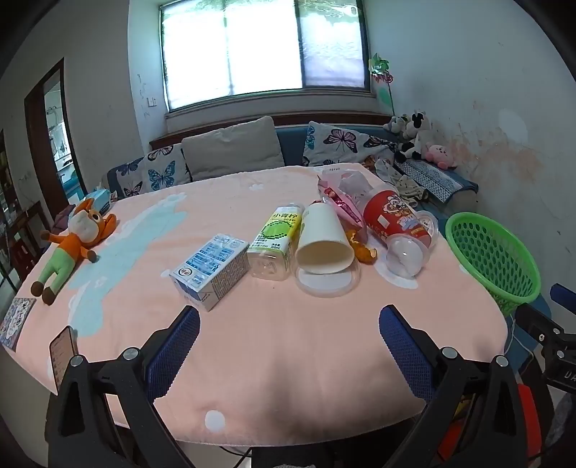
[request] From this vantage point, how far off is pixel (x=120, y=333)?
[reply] Approximately 226 millimeters.
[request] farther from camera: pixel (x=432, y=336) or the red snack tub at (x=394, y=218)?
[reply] The red snack tub at (x=394, y=218), I'd say.
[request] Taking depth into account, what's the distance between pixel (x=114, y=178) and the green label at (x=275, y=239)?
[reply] It's about 1637 millimeters.
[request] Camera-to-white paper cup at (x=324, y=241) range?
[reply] I'd say 257 millimeters.
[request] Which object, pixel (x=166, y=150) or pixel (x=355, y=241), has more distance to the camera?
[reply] Pixel (x=166, y=150) is the more distant one.
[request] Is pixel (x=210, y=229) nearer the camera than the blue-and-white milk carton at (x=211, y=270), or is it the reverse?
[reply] The blue-and-white milk carton at (x=211, y=270) sits closer.
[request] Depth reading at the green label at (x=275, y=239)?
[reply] It's roughly 305 millimeters from the lens.
